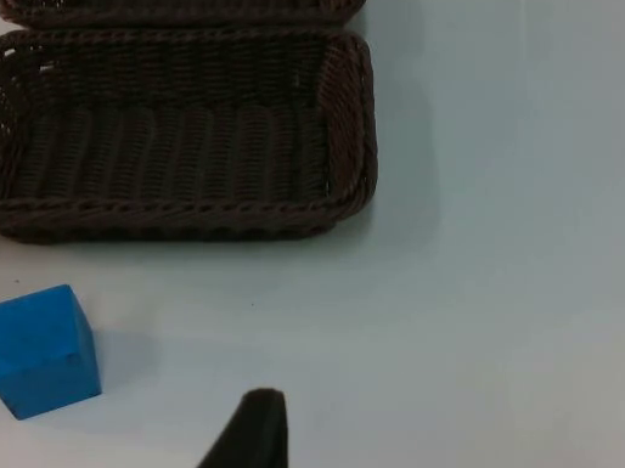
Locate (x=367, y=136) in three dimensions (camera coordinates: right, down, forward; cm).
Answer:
(3.6, -6.4, 48.8)

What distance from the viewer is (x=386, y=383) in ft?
1.43

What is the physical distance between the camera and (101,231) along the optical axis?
1.652 ft

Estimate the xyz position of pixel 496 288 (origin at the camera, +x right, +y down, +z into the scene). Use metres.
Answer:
(0.119, 0.035, 0.477)

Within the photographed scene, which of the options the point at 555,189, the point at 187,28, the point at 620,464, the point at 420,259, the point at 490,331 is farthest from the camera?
the point at 187,28

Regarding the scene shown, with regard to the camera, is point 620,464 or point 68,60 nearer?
point 620,464

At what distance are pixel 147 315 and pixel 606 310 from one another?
28.8 centimetres

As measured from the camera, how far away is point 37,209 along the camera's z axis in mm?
456

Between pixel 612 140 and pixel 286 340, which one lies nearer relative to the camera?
pixel 286 340

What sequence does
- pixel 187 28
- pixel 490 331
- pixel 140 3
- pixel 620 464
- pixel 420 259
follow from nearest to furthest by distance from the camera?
pixel 620 464
pixel 490 331
pixel 420 259
pixel 187 28
pixel 140 3

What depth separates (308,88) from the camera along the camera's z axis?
0.59m

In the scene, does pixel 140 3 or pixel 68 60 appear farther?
pixel 140 3

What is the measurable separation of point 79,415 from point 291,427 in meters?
0.12

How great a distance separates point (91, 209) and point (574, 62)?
1.358 ft

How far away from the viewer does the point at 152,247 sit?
0.51 metres

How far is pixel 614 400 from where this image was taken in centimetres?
42.3

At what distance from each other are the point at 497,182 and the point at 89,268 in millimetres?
294

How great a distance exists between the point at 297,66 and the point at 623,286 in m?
0.28

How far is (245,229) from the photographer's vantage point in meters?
0.46

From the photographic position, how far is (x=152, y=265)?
1.652ft

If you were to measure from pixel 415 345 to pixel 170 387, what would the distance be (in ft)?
0.49

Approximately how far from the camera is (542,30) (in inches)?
25.87

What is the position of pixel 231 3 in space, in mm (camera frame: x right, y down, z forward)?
(-74, -211, 682)
